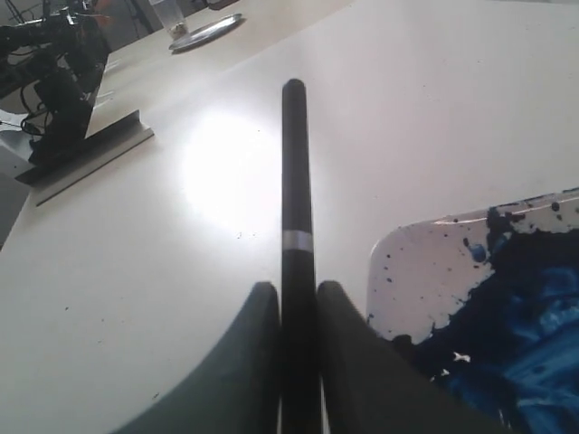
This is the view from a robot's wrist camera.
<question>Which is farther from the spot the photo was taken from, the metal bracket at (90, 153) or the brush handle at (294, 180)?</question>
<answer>metal bracket</answer>
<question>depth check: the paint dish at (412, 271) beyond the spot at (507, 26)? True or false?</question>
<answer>False</answer>
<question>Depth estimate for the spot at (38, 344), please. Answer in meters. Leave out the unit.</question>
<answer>0.388</answer>
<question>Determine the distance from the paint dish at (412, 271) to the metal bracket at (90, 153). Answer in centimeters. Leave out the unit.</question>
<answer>64.8</answer>
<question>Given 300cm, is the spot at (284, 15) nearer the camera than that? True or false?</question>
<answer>True</answer>
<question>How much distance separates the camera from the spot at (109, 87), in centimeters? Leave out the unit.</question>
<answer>144.3</answer>
